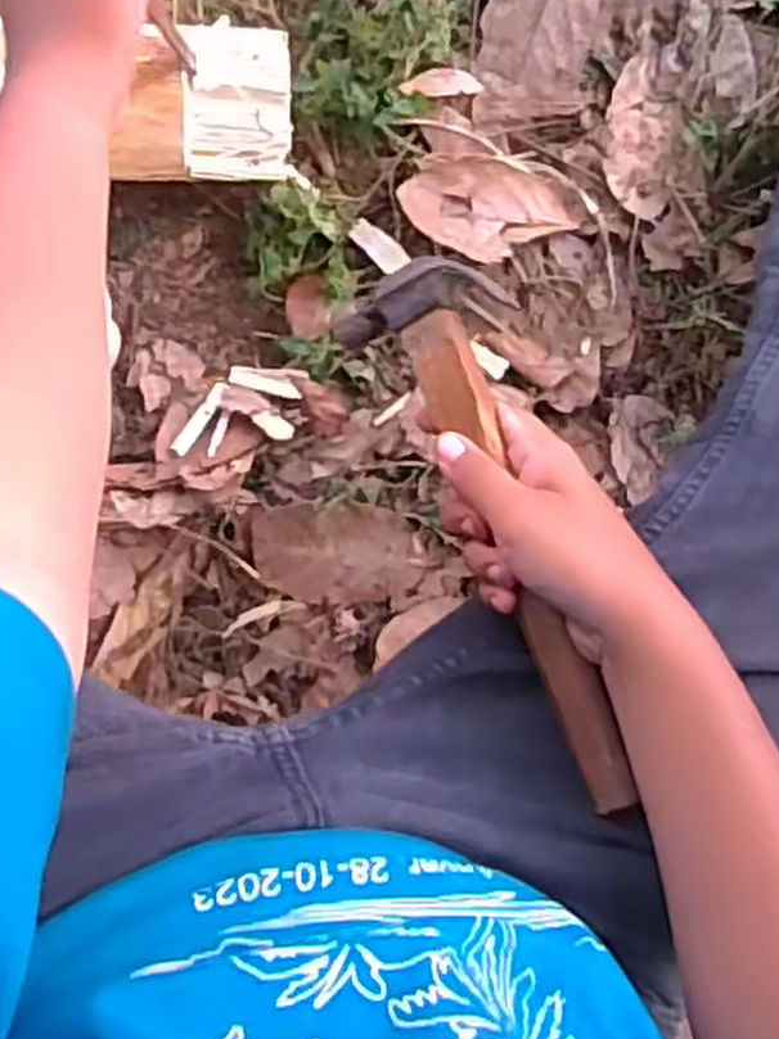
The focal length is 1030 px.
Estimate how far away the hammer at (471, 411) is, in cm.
49.7
